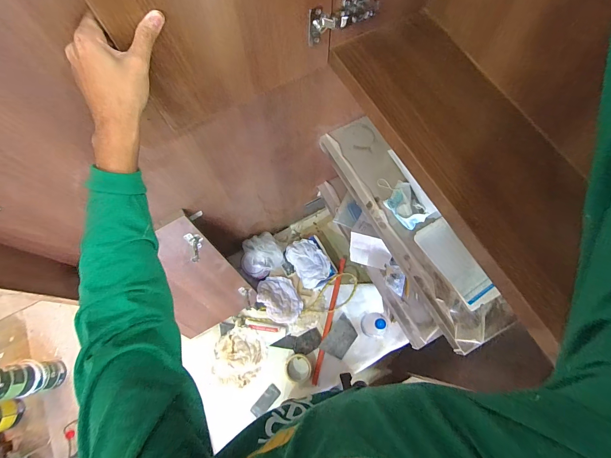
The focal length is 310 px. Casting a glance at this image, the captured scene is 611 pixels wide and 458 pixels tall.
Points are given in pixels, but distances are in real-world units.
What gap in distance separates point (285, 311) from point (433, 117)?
0.830 meters

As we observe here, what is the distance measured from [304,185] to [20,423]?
5.876ft

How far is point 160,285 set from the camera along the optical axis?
15.65 inches

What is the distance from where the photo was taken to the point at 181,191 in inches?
29.53

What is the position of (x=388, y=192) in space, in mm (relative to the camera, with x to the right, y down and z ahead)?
(208, -91, 772)

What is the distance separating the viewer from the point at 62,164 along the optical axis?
0.511 meters

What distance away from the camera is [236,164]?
75.1 cm

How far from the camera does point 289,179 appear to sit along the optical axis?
3.174 feet

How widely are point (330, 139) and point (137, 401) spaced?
2.266ft

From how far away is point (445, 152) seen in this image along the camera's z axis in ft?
1.601

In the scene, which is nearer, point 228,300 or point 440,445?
point 440,445

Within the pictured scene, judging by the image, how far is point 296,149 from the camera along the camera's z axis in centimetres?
83.7

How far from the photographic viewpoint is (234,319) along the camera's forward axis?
1.132 metres

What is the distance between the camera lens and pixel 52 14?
0.342 meters

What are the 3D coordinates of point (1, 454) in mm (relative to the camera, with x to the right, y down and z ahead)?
(-1338, 995, 1349)

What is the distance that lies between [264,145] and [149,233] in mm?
417

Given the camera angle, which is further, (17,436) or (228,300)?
(17,436)

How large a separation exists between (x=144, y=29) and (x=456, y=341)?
75.9 cm

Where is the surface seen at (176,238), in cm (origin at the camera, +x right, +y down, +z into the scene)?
(-35.6, 2.6, 84.7)

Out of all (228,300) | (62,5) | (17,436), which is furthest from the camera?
(17,436)

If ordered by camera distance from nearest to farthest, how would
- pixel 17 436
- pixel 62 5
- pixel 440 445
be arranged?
pixel 440 445 → pixel 62 5 → pixel 17 436

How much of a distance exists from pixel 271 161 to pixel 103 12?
503 millimetres

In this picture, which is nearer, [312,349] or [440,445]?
[440,445]
